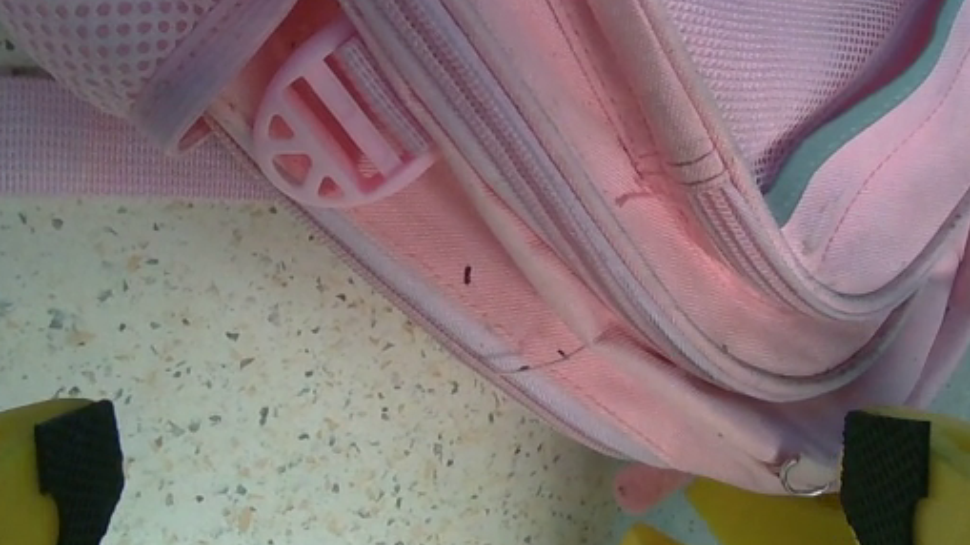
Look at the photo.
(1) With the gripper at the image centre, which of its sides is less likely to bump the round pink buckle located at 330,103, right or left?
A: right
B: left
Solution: A
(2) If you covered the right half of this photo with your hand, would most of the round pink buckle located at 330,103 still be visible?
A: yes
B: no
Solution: A
